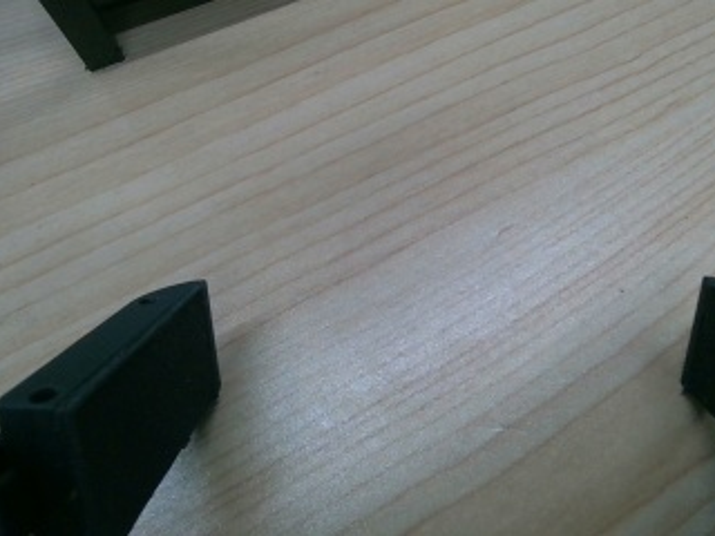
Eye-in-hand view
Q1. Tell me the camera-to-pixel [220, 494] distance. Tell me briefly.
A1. Pixel [220, 494] sits about 10.8 cm away.

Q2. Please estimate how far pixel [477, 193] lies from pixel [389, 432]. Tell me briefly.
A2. Somewhere around 7.1 cm.

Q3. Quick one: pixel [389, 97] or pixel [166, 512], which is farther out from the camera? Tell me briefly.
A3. That would be pixel [389, 97].

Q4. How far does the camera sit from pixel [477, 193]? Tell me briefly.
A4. It's roughly 13.9 cm from the lens.

